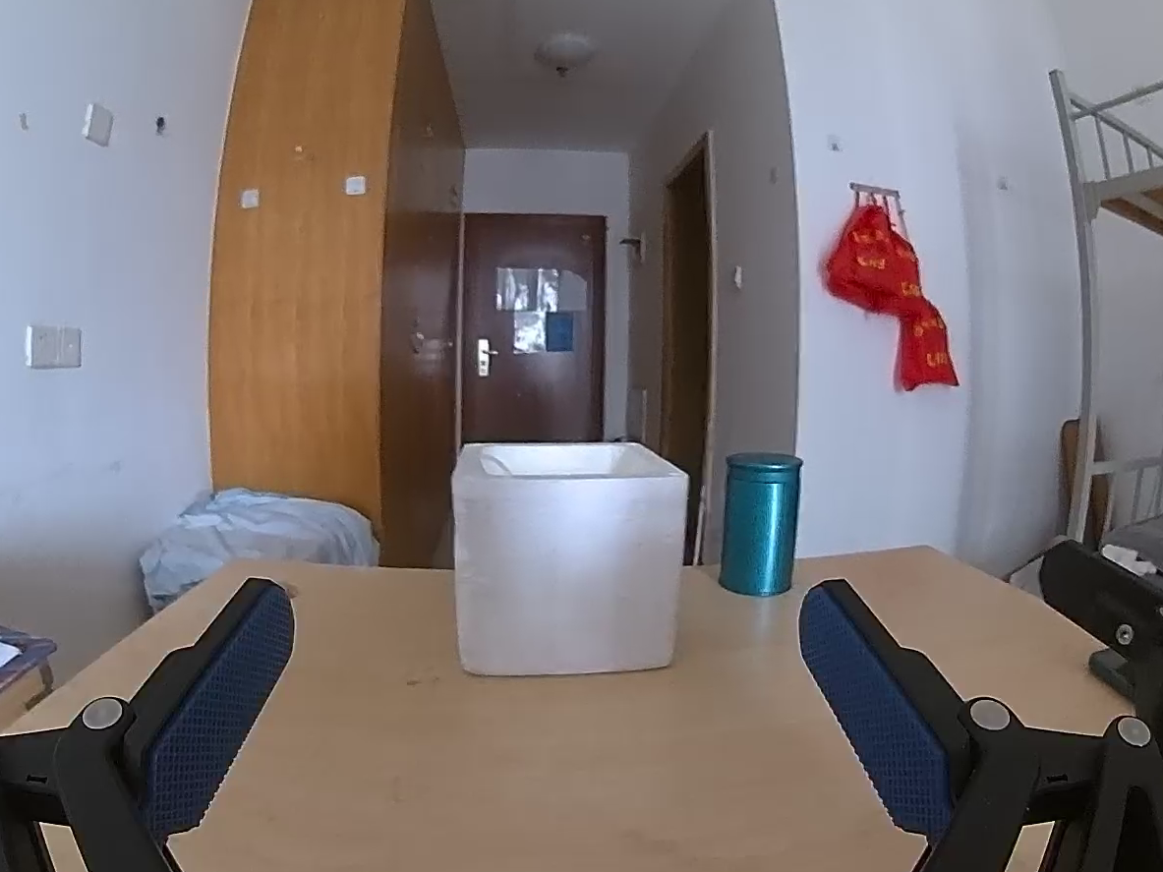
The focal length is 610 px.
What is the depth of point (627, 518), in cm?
43.6
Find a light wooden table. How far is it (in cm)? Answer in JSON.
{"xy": [541, 784], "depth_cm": 30.7}
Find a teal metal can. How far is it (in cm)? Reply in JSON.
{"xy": [758, 525], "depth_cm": 60.1}
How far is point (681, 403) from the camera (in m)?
3.20
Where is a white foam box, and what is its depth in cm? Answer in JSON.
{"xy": [569, 559], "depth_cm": 43.5}
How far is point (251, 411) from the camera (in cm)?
175.9
